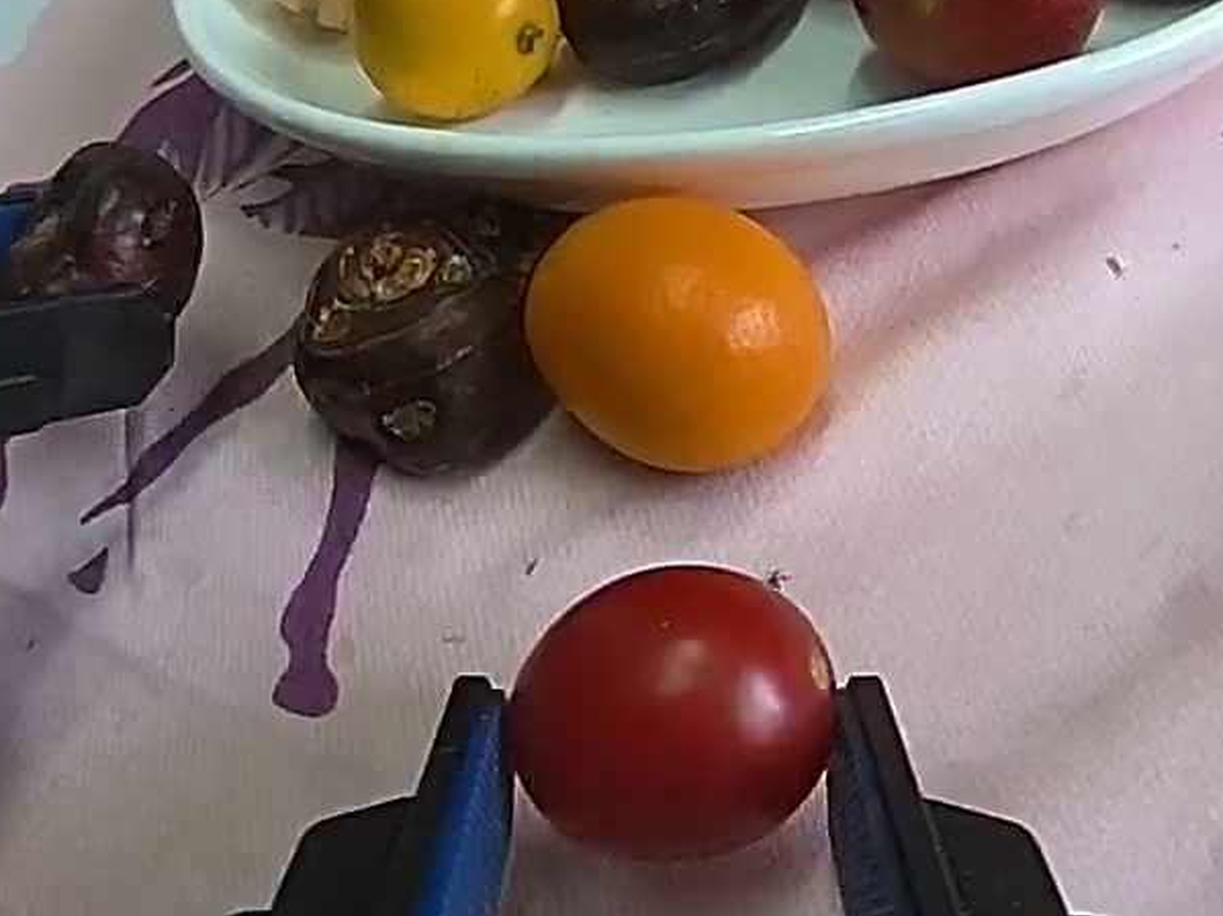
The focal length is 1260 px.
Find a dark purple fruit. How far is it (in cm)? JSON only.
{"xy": [115, 234], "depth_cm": 17.5}
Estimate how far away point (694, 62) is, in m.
0.215
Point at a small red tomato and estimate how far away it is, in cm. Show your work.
Pixel: (671, 714)
Edge pixels: (508, 712), (835, 712)
Apparent size = 835 - 508 = 327 px
True size ~ 3.0 cm
Depth = focal length * true size / apparent size = 1260 * 3.0 / 327 = 11.6 cm
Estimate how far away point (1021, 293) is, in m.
0.179
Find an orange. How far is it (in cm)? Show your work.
Pixel: (677, 336)
Edge pixels: (561, 235), (800, 430)
Apparent size = sqrt((800 - 561)**2 + (430 - 235)**2) = 308 px
True size ~ 4.0 cm
Depth = focal length * true size / apparent size = 1260 * 4.0 / 308 = 16.4 cm
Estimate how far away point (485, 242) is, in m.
0.186
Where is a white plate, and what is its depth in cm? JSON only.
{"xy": [1199, 29], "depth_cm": 16.0}
